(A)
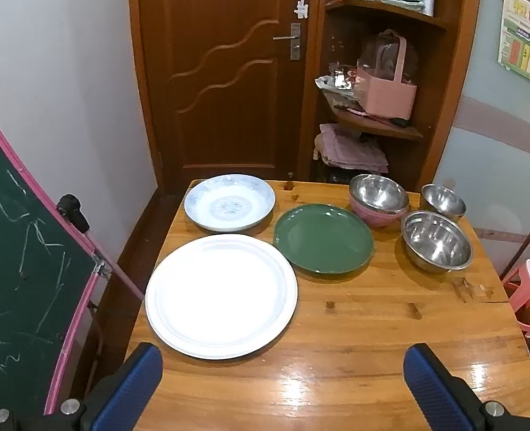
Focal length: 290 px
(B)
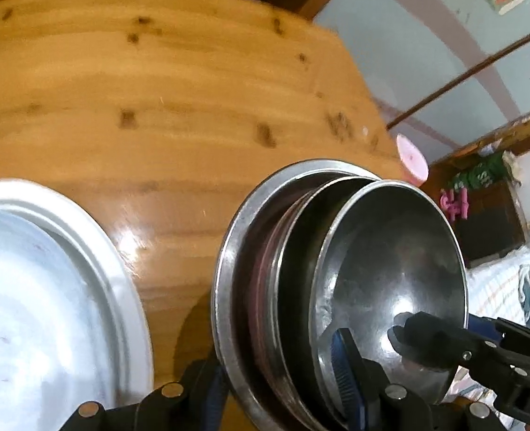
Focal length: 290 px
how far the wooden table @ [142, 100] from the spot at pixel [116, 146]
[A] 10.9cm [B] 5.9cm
[B]
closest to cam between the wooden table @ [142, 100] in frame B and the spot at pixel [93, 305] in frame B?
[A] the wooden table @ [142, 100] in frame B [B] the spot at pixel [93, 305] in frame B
[B]
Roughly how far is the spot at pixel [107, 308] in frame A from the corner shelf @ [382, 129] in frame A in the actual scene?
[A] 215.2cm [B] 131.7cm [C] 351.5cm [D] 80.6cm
[B]
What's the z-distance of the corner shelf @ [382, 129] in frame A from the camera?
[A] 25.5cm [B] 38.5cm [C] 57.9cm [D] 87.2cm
[D]
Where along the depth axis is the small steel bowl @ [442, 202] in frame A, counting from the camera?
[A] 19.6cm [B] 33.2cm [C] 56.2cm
[C]
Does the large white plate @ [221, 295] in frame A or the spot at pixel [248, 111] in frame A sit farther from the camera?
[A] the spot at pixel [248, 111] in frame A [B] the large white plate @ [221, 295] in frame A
[A]
